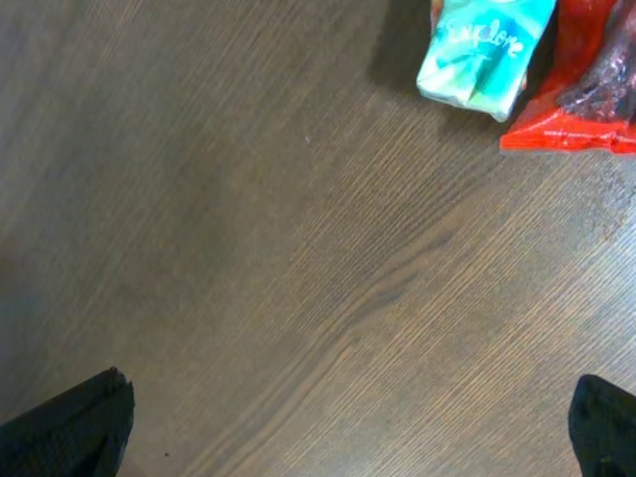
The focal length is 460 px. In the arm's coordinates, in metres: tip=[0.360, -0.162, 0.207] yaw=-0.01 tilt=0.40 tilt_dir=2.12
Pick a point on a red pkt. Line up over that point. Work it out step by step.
Red pkt: at (611, 103)
Spot straight below the gripper: (421, 252)
Error right in the picture ≈ 0.094 m
Error up in the picture ≈ 0.085 m
Picture right, in the arm's axes = (cos(yaw), sin(yaw)) = (cos(-0.01), sin(-0.01)) = (1.000, -0.010)
Picture up, in the arm's axes = (-sin(yaw), cos(yaw)) = (0.010, 1.000)
Move = error right · picture right + error up · picture up = 0.094 · (1.000, -0.010) + 0.085 · (0.010, 1.000) = (0.095, 0.084) m
Goal = tip + move = (0.360, -0.162) + (0.095, 0.084) = (0.455, -0.078) m
Length of the move = √(0.095² + 0.084²) = 0.127 m
Lined up before the move (within 0.02 m)? 0.127 ≥ 0.02, so no
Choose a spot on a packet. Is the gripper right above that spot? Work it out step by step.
Packet: at (491, 14)
Spot straight below the gripper: (421, 252)
Error right in the picture ≈ 0.037 m
Error up in the picture ≈ 0.131 m
Picture right, in the arm's axes = (cos(yaw), sin(yaw)) = (cos(-0.01), sin(-0.01)) = (1.000, -0.010)
Picture up, in the arm's axes = (-sin(yaw), cos(yaw)) = (0.010, 1.000)
Move = error right · picture right + error up · picture up = 0.037 · (1.000, -0.010) + 0.131 · (0.010, 1.000) = (0.038, 0.131) m
Goal = tip + move = (0.360, -0.162) + (0.038, 0.131) = (0.398, -0.031) m
Length of the move = √(0.038² + 0.131²) = 0.136 m
Lined up (within 0.02 m)? 0.136 ≥ 0.02, so no
